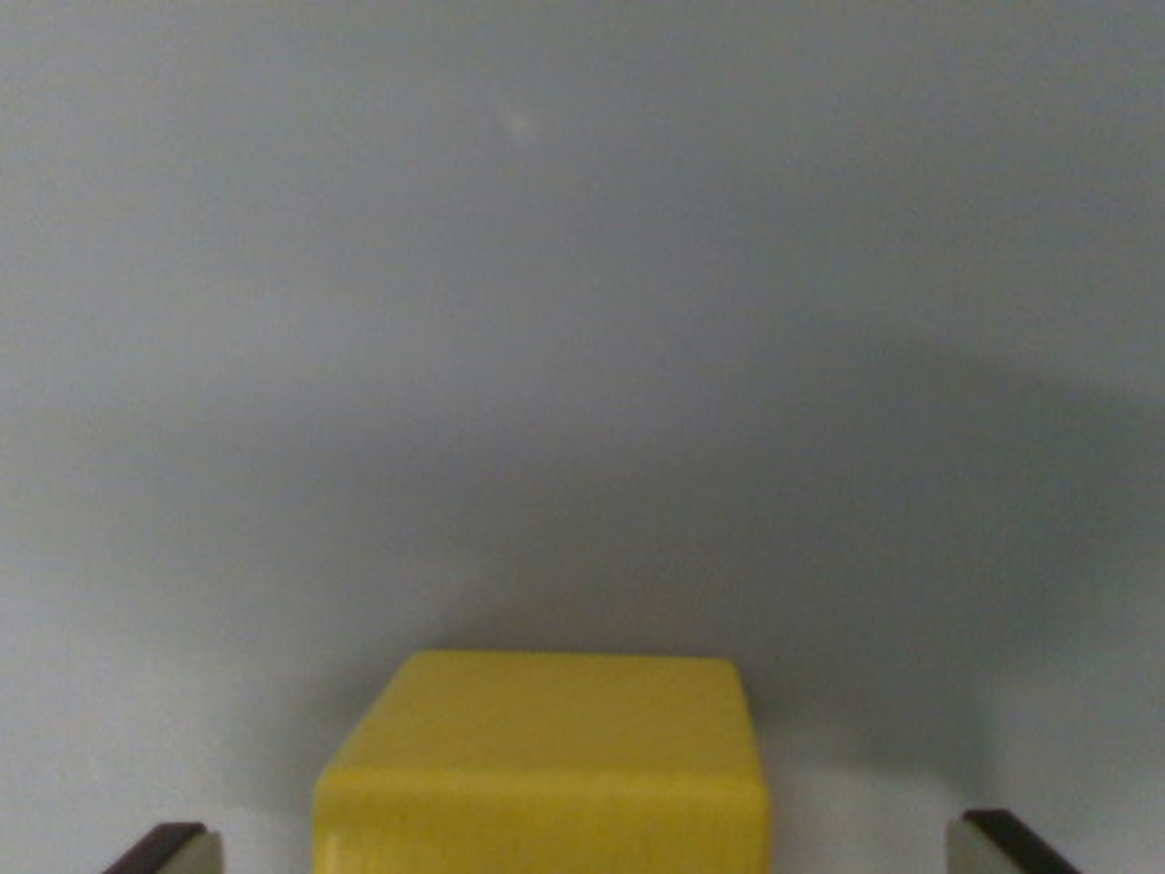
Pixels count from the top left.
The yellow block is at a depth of 11 centimetres.
